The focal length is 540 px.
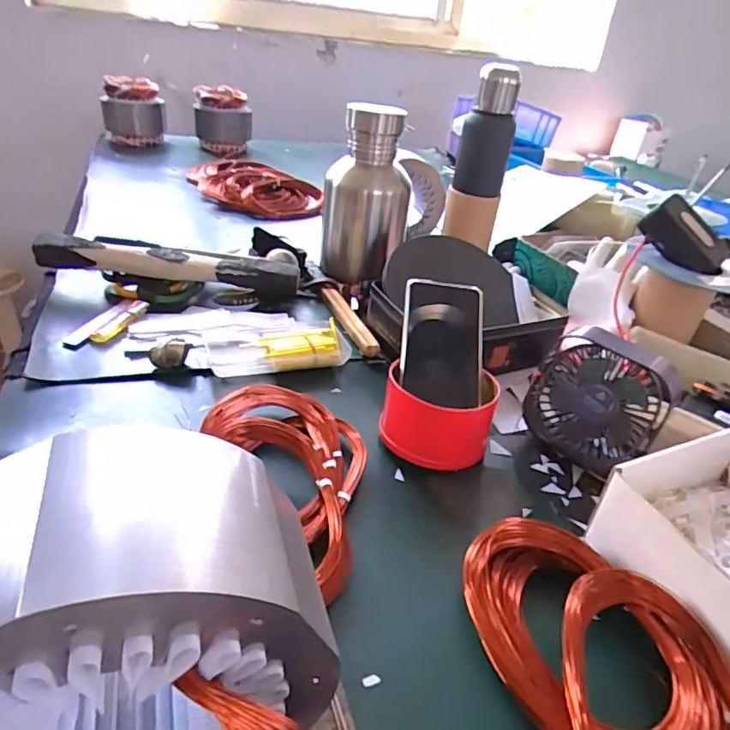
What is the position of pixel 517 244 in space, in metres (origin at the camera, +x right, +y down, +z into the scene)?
(0.243, -0.192, 0.860)

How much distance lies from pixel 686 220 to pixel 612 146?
1833 mm

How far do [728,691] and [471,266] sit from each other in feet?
1.78

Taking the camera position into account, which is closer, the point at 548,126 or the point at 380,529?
the point at 380,529

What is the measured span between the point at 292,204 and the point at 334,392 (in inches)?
25.88

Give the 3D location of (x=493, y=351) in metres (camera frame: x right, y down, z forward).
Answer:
(0.145, -0.015, 0.611)

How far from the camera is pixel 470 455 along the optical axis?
1.575 feet

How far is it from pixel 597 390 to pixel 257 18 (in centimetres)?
189.9

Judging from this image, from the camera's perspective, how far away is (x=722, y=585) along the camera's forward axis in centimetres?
33.8

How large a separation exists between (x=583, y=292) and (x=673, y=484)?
1.118 ft

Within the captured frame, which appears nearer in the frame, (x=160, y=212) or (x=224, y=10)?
(x=160, y=212)

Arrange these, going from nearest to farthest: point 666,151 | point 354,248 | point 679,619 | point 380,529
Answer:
point 679,619 → point 380,529 → point 354,248 → point 666,151

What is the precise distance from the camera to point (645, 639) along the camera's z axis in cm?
37.4

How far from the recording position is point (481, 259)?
2.420 ft

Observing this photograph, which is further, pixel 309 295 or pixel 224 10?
pixel 224 10

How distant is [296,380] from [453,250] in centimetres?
29.5

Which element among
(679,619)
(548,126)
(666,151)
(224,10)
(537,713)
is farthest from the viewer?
(666,151)

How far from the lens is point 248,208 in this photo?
1036 millimetres

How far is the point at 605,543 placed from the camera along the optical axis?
404 mm

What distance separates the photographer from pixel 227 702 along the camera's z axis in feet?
0.56

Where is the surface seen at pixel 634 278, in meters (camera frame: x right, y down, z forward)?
(0.345, -0.111, 0.689)

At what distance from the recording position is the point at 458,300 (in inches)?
72.82

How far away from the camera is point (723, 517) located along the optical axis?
0.43 metres
